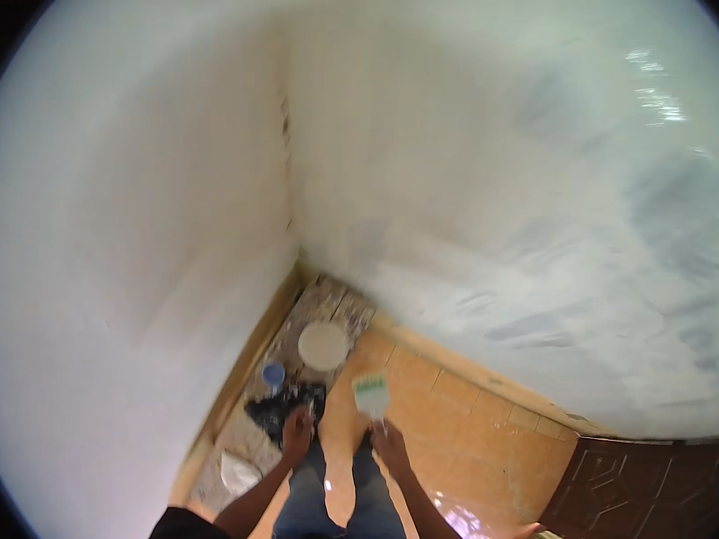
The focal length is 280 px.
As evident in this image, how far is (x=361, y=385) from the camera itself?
1.755 feet

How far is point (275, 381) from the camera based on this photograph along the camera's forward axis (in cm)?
83.0

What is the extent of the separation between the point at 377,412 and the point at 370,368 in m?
0.891

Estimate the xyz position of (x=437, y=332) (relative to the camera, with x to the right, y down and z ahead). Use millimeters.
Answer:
(286, 230, 967)

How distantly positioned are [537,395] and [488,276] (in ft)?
3.185

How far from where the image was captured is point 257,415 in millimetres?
774

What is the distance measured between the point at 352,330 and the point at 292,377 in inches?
10.58

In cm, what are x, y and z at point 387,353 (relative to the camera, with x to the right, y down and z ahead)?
(14.7, 44.3, 141.5)

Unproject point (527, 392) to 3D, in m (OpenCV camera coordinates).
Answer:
(0.831, 0.609, 1.089)

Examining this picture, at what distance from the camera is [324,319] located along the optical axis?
3.118 feet

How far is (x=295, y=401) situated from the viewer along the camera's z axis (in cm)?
81.0

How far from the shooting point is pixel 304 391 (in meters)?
0.832

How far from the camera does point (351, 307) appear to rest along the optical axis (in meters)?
0.969

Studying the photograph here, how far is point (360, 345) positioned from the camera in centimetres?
140.9

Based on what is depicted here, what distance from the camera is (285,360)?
88.2cm
